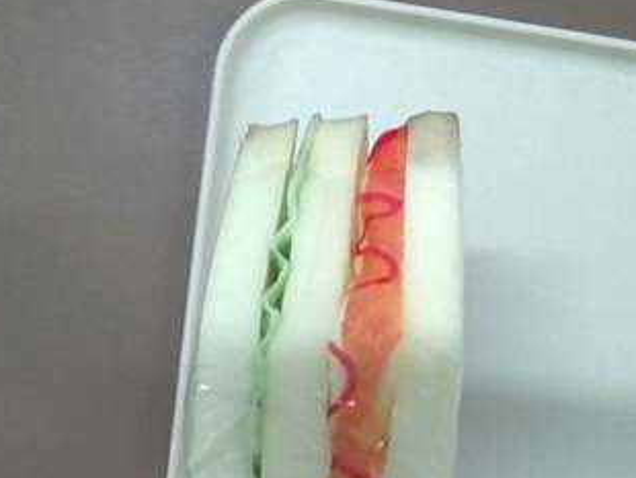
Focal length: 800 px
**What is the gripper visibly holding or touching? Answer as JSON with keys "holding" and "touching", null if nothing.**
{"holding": null, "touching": null}

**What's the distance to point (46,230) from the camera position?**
32.9 centimeters.

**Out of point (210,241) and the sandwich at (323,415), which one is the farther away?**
Point (210,241).

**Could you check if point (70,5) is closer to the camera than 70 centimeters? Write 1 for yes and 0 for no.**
1

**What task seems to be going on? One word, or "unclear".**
unclear

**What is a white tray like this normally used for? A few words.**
holding or carrying items

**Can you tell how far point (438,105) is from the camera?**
31.6 centimeters.

